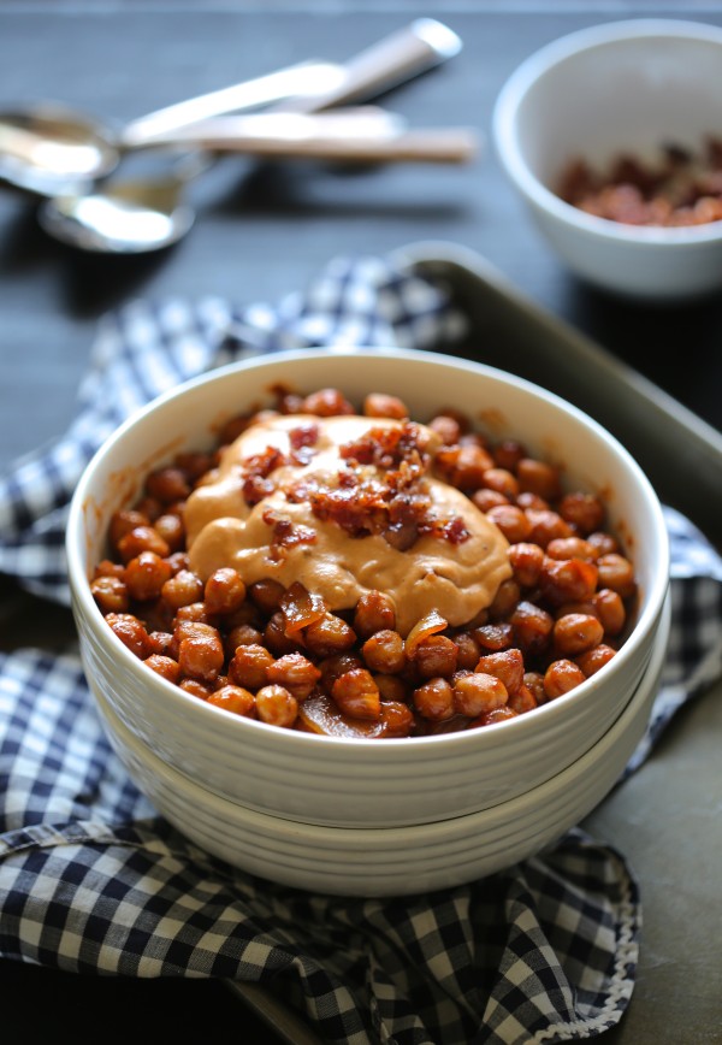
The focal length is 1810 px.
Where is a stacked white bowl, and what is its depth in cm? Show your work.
Location: (361, 778)
Endpoints: (77, 609), (645, 720)
Apparent size = √((645 − 77)² + (720 − 609)²) = 579 px
True size ≈ 13.5 cm
Distance = focal length × true size ÷ apparent size = 1810 × 13.5 ÷ 579 = 42.2 cm
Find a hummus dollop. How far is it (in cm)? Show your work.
Location: (347, 518)
Endpoints: (205, 482), (508, 561)
Apparent size = √((508 − 205)² + (561 − 482)²) = 313 px
True size ≈ 7.7 cm
Distance = focal length × true size ÷ apparent size = 1810 × 7.7 ÷ 313 = 44.5 cm
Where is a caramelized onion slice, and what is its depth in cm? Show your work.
Location: (347, 726)
Endpoints: (299, 716), (413, 724)
Apparent size = √((413 − 299)² + (724 − 716)²) = 114 px
True size ≈ 2.7 cm
Distance = focal length × true size ÷ apparent size = 1810 × 2.7 ÷ 114 = 42.9 cm
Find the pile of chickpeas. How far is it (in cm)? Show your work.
Location: (365, 639)
Endpoints: (105, 610), (634, 591)
Apparent size = √((634 − 105)² + (610 − 591)²) = 529 px
True size ≈ 12.9 cm
Distance = focal length × true size ÷ apparent size = 1810 × 12.9 ÷ 529 = 44.1 cm
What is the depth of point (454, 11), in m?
0.785
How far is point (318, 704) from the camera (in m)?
0.424
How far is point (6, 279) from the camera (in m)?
0.654
